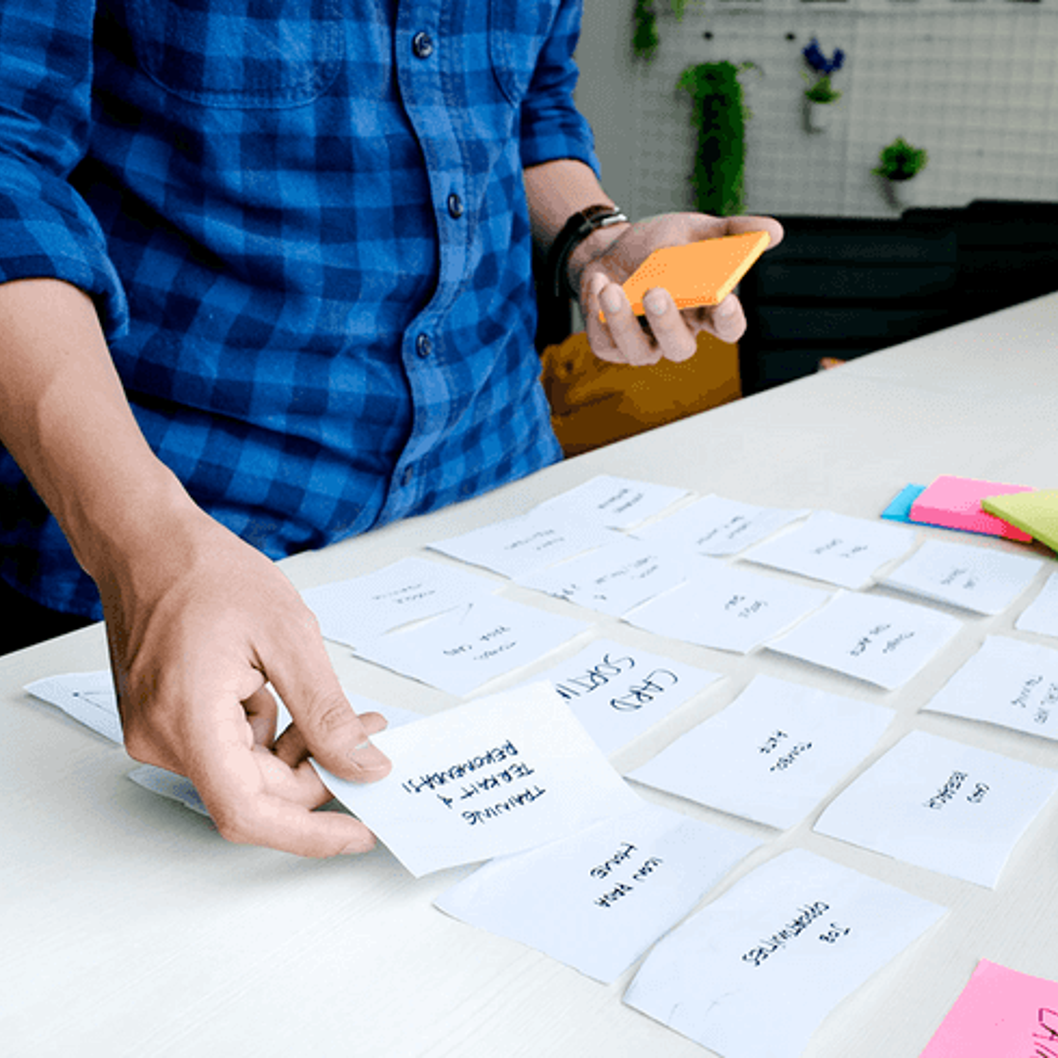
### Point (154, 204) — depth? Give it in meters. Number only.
0.865

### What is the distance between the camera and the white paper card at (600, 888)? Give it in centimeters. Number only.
54.1

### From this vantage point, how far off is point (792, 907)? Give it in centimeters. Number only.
52.9

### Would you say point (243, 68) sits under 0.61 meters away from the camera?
No

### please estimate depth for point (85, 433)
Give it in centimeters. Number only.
60.7

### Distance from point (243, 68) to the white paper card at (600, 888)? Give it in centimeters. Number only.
55.5

